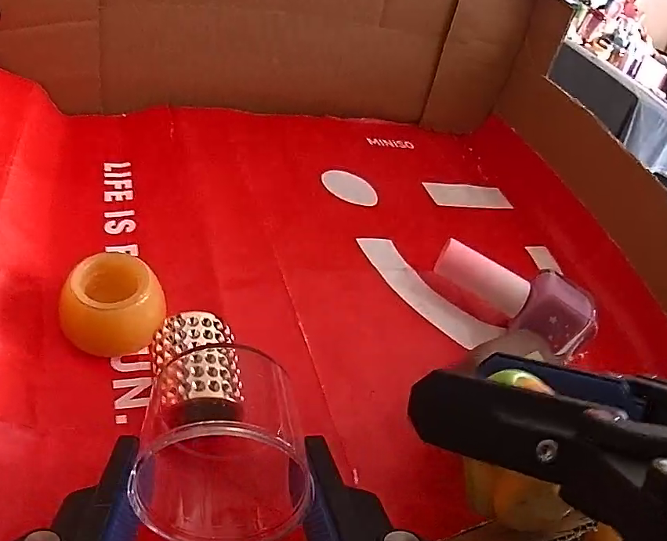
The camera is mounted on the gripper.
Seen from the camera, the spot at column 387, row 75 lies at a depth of 11.9 inches.
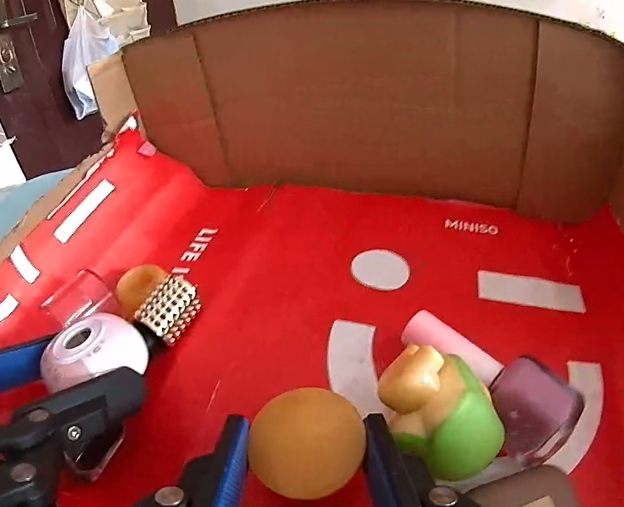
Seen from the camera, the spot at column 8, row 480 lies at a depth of 2.1 inches.
